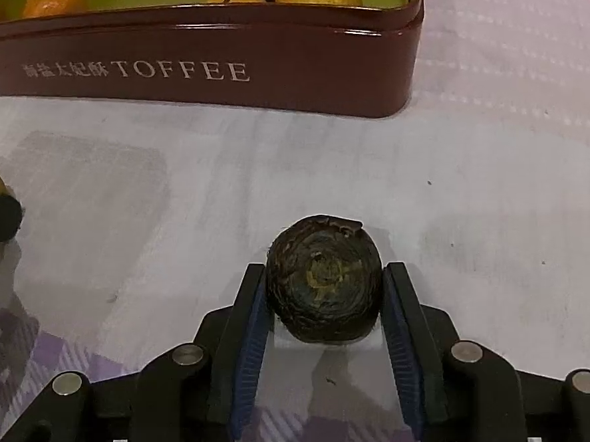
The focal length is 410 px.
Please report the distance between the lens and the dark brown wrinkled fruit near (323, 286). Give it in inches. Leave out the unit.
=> 4.2
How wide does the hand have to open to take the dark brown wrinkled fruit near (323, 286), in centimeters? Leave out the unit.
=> 3.2
